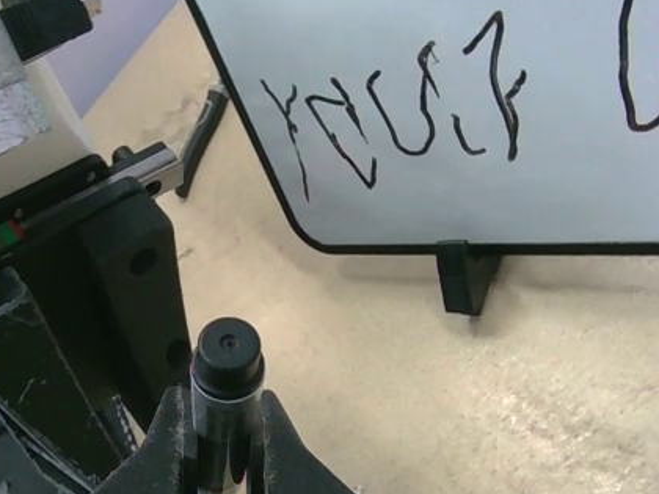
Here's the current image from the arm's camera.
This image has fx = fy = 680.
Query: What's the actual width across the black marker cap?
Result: approx. 11 mm
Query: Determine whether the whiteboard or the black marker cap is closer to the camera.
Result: the black marker cap
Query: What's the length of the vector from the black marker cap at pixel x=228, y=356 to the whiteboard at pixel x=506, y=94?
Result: approx. 174 mm
